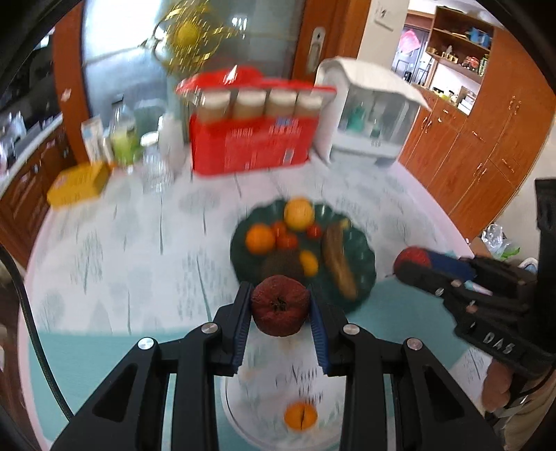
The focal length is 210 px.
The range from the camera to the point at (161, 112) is 16.1 in.
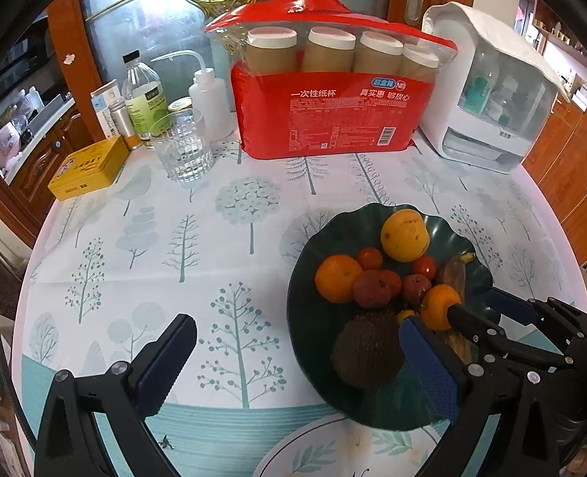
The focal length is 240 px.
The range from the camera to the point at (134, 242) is 10.8 in.
